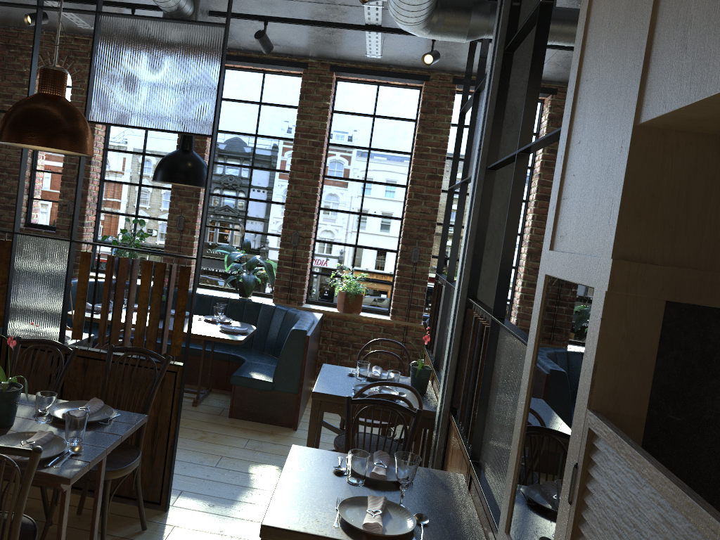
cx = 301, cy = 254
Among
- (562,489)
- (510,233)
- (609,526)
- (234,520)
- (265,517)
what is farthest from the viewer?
(234,520)

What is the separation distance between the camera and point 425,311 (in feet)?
21.3

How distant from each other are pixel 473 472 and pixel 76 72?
5805 millimetres

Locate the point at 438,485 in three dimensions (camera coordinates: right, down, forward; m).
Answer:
(0.55, 0.93, 2.49)

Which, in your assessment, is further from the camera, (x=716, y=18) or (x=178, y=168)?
(x=178, y=168)

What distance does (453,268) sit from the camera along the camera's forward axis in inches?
162

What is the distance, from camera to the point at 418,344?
6.22 m

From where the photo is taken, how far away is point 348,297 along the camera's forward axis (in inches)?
245

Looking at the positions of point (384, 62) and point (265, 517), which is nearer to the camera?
point (265, 517)

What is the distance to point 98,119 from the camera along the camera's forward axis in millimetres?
3423

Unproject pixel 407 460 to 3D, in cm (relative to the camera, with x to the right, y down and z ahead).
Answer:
(39, 76, 227)

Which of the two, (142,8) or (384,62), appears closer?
(142,8)

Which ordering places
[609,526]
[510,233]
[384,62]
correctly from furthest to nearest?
[384,62], [510,233], [609,526]

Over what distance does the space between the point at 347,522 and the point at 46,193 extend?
5.80m

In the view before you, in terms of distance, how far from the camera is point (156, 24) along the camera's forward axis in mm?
3361

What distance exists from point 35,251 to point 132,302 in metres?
0.64

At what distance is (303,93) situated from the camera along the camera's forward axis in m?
6.26

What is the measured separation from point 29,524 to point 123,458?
2.33ft

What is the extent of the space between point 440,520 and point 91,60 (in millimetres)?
2850

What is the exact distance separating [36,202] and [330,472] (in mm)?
5471

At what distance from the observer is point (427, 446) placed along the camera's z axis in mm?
3545

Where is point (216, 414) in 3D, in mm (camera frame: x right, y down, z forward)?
(-705, 1338, 5166)

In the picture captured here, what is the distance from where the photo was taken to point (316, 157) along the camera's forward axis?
20.5ft
